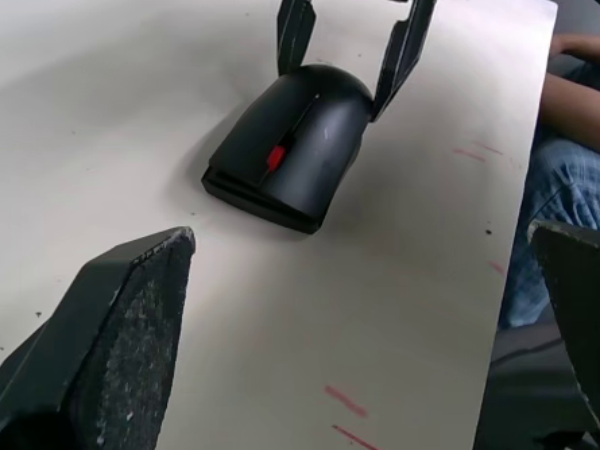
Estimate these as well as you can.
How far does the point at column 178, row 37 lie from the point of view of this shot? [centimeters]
around 34.6cm
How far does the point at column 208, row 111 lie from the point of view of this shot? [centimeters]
around 29.3cm
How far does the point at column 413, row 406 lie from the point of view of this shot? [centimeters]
around 19.1cm
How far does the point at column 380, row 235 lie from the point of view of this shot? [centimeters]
around 25.2cm
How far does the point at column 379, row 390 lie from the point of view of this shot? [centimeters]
around 19.2cm
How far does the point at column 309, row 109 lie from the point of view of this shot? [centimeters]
around 24.9cm
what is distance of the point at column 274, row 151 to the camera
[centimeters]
around 22.9cm
